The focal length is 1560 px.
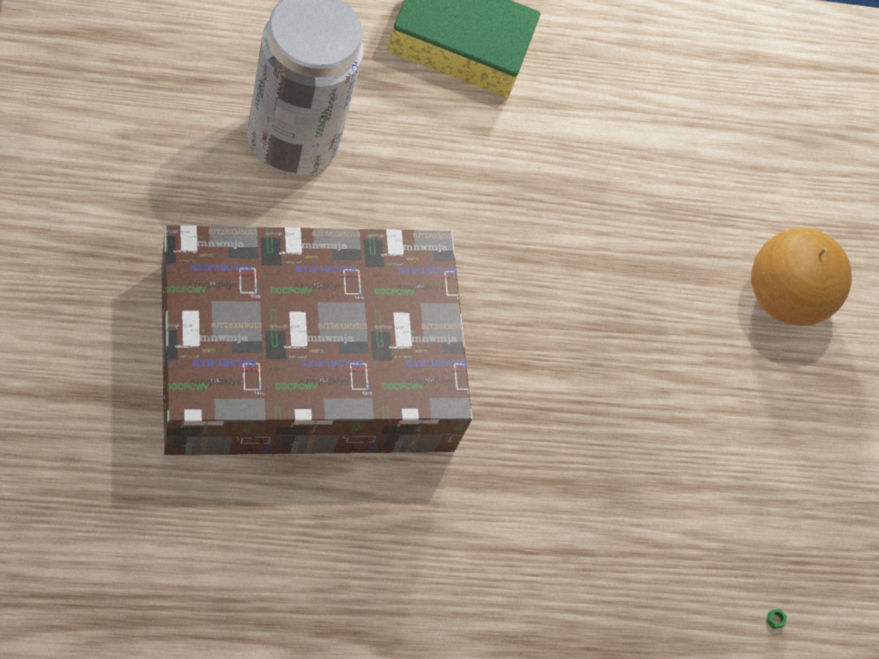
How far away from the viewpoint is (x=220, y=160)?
4.081ft

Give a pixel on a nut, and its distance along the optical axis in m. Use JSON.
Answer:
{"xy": [781, 616], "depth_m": 1.160}

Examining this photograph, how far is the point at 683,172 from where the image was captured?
132.8 cm

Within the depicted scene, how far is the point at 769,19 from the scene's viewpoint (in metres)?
1.424

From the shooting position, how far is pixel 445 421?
111.5cm

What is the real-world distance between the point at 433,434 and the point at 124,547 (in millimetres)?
232

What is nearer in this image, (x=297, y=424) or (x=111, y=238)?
(x=297, y=424)

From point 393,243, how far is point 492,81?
0.219m

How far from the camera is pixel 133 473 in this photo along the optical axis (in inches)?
43.88

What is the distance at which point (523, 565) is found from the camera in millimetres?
1142

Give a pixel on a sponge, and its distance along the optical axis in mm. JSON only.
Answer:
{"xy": [467, 39], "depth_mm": 1299}

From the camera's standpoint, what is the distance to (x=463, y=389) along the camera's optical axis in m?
1.124

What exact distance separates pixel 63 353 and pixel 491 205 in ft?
1.192

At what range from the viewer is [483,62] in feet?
4.244

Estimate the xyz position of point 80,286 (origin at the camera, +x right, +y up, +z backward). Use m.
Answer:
(-0.269, 0.032, -1.171)

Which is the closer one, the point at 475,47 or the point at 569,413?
the point at 569,413

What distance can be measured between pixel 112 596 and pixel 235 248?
26.3 centimetres

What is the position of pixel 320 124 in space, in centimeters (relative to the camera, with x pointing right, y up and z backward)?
(-9.0, 15.5, -118.6)

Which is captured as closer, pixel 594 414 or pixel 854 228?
pixel 594 414
